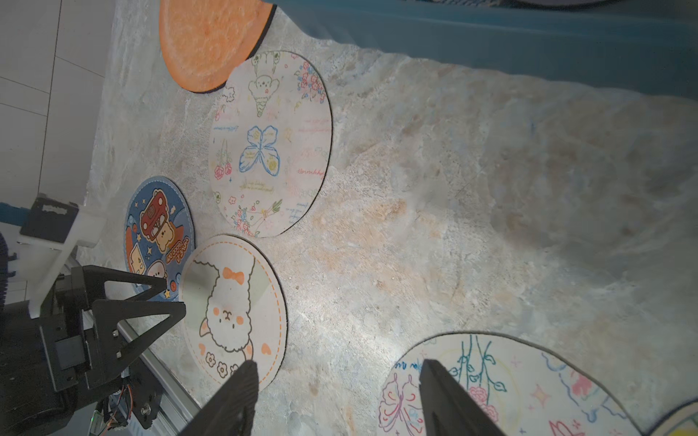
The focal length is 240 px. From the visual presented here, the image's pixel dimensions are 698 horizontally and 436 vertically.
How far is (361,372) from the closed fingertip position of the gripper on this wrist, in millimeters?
148

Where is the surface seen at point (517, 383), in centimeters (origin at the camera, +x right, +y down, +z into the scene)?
(12.5, 10.0, 17.0)

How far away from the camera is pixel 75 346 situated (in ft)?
0.704

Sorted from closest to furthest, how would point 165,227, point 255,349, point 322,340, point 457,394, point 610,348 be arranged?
point 457,394
point 610,348
point 322,340
point 255,349
point 165,227

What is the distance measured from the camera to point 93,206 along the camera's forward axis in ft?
1.526

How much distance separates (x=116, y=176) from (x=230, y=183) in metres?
0.287

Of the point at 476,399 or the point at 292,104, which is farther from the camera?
the point at 292,104

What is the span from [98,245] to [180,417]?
1.105 ft

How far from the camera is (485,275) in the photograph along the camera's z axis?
17.9 centimetres

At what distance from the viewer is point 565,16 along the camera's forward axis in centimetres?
10.0

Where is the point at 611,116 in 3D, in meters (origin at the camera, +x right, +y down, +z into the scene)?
(0.165, -0.064, 0.148)

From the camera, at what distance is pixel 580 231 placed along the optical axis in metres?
0.155

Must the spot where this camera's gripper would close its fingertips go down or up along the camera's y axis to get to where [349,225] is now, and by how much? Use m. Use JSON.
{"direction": "up", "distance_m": 0.053}

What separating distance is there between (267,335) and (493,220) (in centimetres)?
24.4

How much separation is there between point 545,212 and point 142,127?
0.519m

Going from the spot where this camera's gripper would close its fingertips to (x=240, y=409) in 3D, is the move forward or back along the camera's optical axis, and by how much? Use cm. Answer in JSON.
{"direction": "back", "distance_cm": 2.1}

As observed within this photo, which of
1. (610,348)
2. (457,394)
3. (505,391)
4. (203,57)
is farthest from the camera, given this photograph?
(203,57)

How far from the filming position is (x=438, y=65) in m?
0.191

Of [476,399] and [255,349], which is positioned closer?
[476,399]

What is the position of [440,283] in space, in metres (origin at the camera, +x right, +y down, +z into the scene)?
(0.080, 0.040, 0.192)

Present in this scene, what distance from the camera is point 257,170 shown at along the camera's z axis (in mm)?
277

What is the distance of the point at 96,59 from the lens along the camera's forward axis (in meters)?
0.471

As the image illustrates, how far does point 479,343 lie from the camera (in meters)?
0.180

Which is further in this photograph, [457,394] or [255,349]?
[255,349]

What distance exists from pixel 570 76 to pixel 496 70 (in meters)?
0.042

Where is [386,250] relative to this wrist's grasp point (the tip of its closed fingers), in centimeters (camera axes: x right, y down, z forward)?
(4.0, -3.3, 11.6)

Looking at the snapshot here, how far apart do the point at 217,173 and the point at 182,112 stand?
4.43 inches
